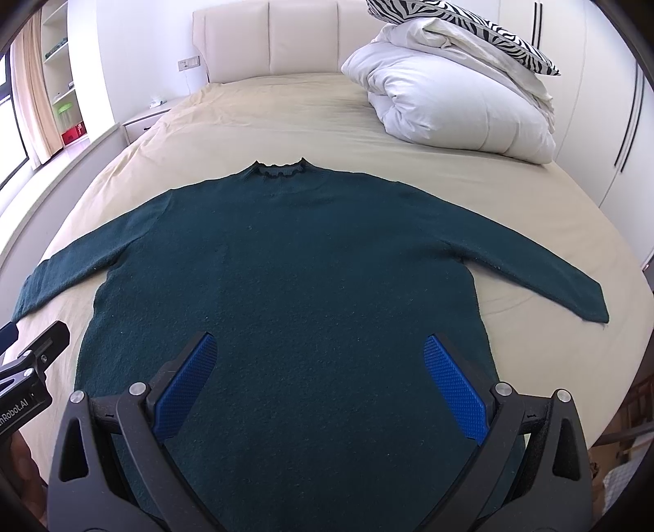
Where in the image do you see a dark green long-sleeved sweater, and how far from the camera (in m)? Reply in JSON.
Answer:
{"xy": [285, 286], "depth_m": 0.316}

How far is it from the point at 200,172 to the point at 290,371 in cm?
49.5

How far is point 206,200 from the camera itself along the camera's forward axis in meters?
0.43

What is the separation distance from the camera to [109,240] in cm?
35.9

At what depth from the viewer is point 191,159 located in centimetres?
57.5

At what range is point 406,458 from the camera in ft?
0.58

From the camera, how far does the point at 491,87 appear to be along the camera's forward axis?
474 mm

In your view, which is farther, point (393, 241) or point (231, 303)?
point (393, 241)

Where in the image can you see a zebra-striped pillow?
(469, 29)

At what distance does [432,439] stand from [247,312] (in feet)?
0.81

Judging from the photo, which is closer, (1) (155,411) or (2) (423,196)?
(1) (155,411)

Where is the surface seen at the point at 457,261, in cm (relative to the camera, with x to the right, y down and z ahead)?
(21.9, -0.3, 35.4)

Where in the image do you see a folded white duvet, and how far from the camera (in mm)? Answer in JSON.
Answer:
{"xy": [449, 98], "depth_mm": 500}

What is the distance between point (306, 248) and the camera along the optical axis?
14.26 inches

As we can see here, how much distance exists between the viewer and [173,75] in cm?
130.7

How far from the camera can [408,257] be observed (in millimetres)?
358

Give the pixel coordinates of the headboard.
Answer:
(269, 41)

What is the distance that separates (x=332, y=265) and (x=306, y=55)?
1652mm

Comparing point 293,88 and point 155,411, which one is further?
point 293,88

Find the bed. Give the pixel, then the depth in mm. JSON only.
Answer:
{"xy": [254, 122], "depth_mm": 768}

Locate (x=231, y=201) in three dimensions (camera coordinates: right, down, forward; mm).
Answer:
(-154, -112, 431)

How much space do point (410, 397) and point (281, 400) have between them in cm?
13.0
